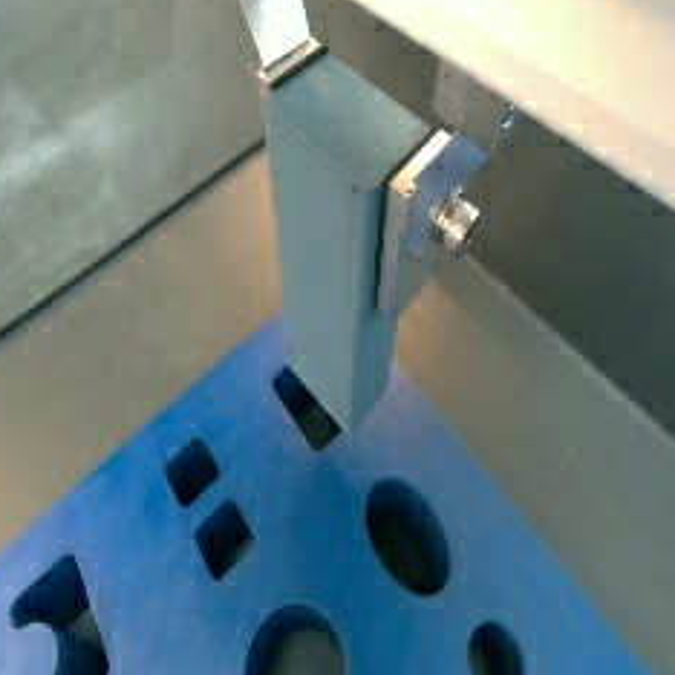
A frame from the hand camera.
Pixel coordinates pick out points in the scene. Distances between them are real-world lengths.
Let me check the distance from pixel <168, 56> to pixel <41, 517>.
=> About 0.295m apart.
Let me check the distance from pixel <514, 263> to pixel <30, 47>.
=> About 0.383m apart.
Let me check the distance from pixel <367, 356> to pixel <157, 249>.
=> About 0.272m apart.
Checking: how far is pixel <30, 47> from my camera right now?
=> It's about 0.333m away.
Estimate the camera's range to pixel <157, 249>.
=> Approximately 0.363m.
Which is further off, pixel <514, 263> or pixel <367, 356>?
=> That's pixel <514, 263>.
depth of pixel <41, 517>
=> Looks like 0.218m.
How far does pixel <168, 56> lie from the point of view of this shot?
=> Its depth is about 0.376m.
